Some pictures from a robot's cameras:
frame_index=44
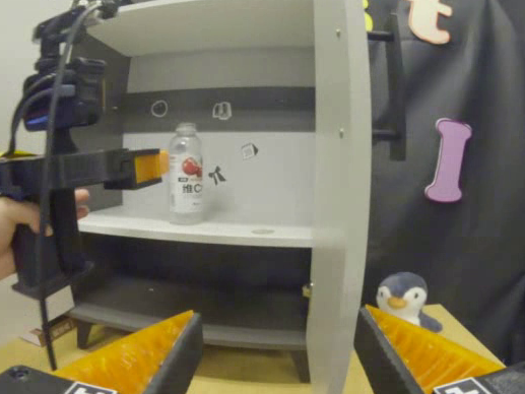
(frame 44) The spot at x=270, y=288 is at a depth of 0.79 meters.
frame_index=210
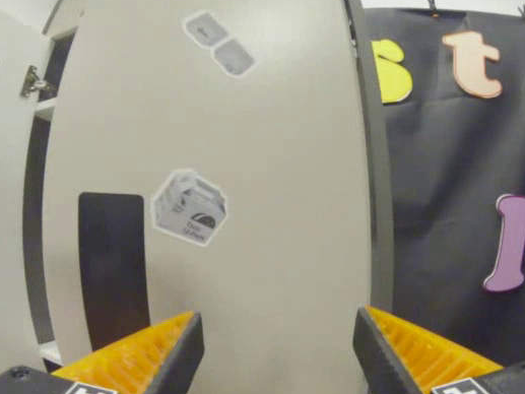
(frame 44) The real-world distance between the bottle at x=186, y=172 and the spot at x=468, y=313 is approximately 1.14 meters.
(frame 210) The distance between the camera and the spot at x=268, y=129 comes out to 0.25 meters.
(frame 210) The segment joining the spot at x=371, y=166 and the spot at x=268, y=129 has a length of 0.10 meters.
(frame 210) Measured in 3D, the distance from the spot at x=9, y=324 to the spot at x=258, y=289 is 0.42 meters.
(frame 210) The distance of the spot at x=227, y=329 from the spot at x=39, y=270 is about 0.40 meters.
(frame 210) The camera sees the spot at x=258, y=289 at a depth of 0.24 meters.
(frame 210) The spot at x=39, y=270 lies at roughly 0.44 meters from the camera.
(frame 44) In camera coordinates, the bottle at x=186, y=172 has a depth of 0.56 meters.
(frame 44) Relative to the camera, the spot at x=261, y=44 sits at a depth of 0.69 meters.
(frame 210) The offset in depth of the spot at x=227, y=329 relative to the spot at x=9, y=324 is -0.12 meters.
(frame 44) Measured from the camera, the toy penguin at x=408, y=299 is 0.58 meters away.
